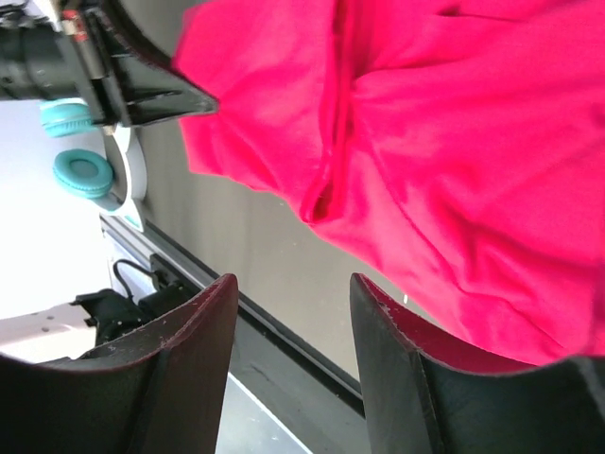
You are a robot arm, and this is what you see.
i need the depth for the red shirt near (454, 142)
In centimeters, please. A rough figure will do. 22 centimeters
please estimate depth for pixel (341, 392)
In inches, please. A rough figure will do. 15 inches
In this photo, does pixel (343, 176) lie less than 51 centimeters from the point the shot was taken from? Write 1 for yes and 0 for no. 1
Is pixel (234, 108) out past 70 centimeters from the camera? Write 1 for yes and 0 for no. 0
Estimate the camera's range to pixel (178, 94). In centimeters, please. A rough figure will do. 32 centimeters
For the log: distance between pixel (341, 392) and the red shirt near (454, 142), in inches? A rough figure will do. 11 inches
